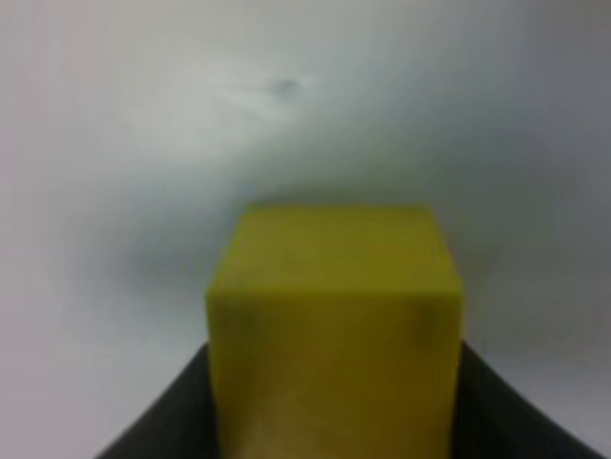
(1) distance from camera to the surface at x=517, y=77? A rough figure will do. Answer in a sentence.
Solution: The distance from the camera to the surface at x=517, y=77 is 10 centimetres.
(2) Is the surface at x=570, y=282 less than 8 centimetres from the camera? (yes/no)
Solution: No
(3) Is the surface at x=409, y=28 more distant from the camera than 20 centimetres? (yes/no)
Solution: No
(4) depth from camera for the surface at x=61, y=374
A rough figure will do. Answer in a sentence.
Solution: Seen from the camera, the surface at x=61, y=374 lies at a depth of 14 centimetres.
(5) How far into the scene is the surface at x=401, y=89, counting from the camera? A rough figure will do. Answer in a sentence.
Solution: The surface at x=401, y=89 sits 11 centimetres from the camera.
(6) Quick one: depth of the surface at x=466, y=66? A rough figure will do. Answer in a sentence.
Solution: The surface at x=466, y=66 appears at a camera distance of 11 centimetres.
